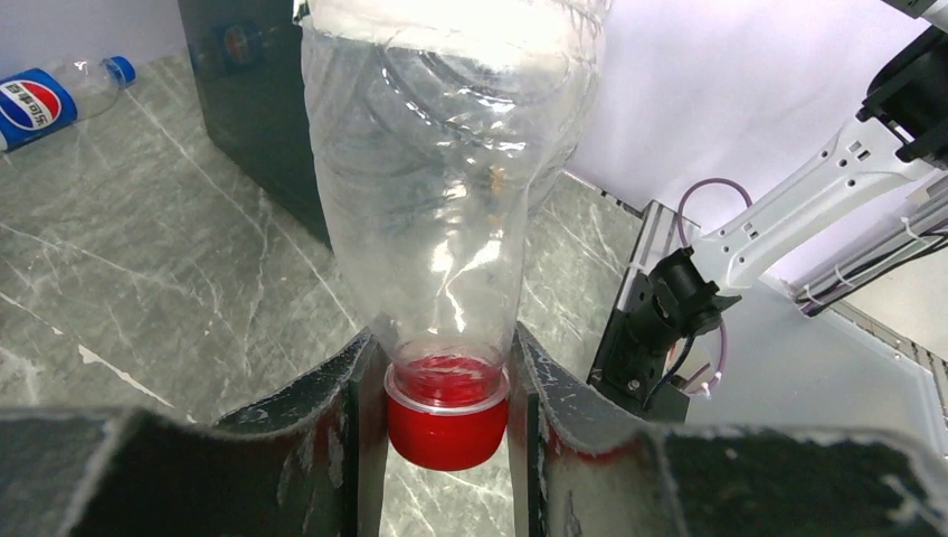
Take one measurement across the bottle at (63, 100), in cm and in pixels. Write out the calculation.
Actual size ≈ 7.0 cm
Endpoints: (48, 63), (72, 122)
Size in the image = √((72 - 48)² + (122 - 63)²) = 64 px
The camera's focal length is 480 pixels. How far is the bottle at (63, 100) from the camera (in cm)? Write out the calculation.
Depth = focal length × actual size / size in the image = 480 × 7.0 / 64 = 52.5 cm
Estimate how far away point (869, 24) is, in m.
0.56
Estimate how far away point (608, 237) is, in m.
0.73
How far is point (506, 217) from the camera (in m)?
0.11
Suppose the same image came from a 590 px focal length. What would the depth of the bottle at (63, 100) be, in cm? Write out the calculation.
Depth = focal length × actual size / size in the image = 590 × 7.0 / 64 = 64.5 cm
